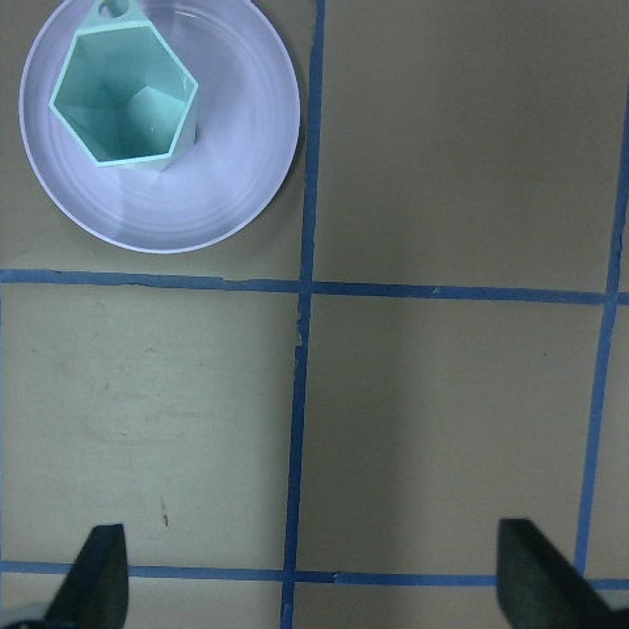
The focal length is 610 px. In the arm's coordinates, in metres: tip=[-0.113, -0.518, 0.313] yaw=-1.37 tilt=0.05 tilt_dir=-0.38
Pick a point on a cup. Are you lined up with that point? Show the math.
Cup: at (122, 97)
Spot straight below the gripper: (269, 358)
Error right in the image ≈ -0.104 m
Error up in the image ≈ 0.198 m
Image right, in the arm's axes = (cos(yaw), sin(yaw)) = (cos(-1.37), sin(-1.37)) = (0.199, -0.980)
Image up, in the arm's axes = (-sin(yaw), cos(yaw)) = (0.980, 0.199)
Move = error right × image right + error up × image up = -0.104 × (0.199, -0.980) + 0.198 × (0.980, 0.199) = (0.173, 0.141) m
Target = tip + move = (-0.113, -0.518) + (0.173, 0.141) = (0.060, -0.377) m
Distance to move = √(0.173² + 0.141²) = 0.223 m
Lined up (within 0.02 m)? 0.223 ≥ 0.02, so no
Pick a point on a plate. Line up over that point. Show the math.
Plate: at (229, 157)
Spot straight below the gripper: (269, 358)
Error right in the image ≈ -0.028 m
Error up in the image ≈ 0.155 m
Image right, in the arm's axes = (cos(yaw), sin(yaw)) = (cos(-1.37), sin(-1.37)) = (0.199, -0.980)
Image up, in the arm's axes = (-sin(yaw), cos(yaw)) = (0.980, 0.199)
Move = error right × image right + error up × image up = -0.028 × (0.199, -0.980) + 0.155 × (0.980, 0.199) = (0.146, 0.058) m
Target = tip + move = (-0.113, -0.518) + (0.146, 0.058) = (0.033, -0.460) m
Distance to move = √(0.146² + 0.058²) = 0.157 m
Lined up before the move (within 0.02 m)? 0.157 ≥ 0.02, so no
